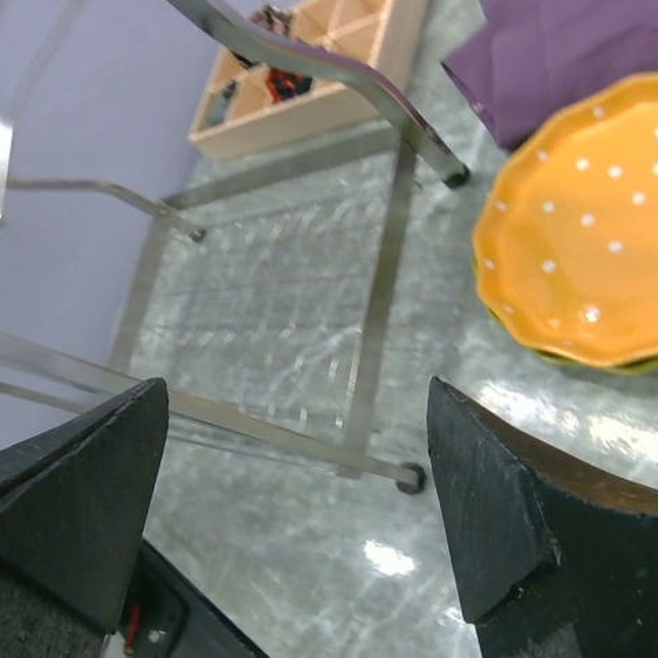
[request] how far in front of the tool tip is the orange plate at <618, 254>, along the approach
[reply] 16.8 cm
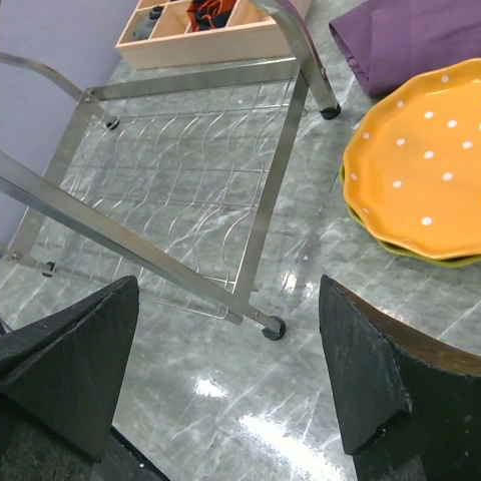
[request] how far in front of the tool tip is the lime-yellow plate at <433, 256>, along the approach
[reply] 11.1 cm
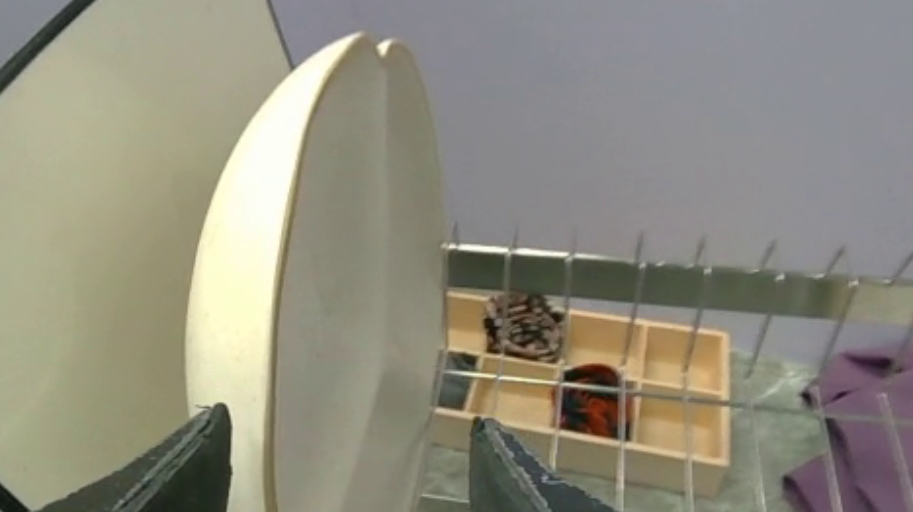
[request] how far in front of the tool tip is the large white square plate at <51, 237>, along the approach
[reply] 6.2 cm
